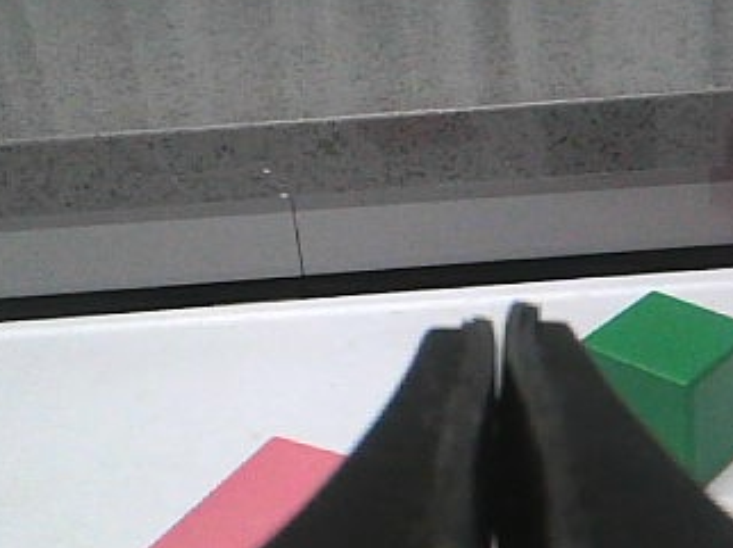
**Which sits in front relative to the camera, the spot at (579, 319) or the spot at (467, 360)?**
spot at (467, 360)

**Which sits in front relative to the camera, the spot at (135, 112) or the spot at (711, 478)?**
spot at (711, 478)

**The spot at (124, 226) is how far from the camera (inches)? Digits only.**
22.5

